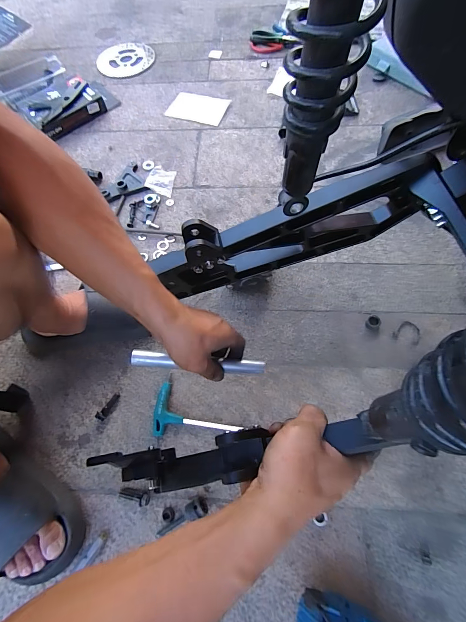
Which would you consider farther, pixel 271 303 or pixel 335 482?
pixel 271 303

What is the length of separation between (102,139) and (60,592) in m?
0.853

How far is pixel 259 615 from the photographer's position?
0.388m

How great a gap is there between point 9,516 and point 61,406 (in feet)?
0.502

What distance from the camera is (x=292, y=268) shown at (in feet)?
1.927

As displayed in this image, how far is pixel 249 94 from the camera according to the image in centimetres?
80.7

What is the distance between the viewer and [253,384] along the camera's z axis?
505mm

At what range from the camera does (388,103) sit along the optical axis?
76.3 centimetres

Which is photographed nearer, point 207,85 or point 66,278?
point 66,278

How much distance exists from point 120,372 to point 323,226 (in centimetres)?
39.9

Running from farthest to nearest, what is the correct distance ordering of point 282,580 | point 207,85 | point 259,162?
point 207,85 → point 259,162 → point 282,580

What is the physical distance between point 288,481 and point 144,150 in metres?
0.773

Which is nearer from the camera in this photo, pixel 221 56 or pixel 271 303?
pixel 271 303

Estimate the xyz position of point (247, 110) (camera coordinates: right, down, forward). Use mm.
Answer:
(37, -508, 778)

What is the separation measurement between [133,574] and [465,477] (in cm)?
46.5

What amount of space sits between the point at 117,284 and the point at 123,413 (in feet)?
0.943

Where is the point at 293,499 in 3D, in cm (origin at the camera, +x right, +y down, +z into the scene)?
(4.3, 13.4, 21.8)

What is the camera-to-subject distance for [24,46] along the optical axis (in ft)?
3.040

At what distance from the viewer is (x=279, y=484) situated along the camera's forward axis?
0.223m

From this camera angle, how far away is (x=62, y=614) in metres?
0.177

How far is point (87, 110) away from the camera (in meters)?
0.766

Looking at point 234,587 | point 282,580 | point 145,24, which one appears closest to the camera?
point 234,587

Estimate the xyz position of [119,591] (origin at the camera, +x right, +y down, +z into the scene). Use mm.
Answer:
(-69, 169, 185)
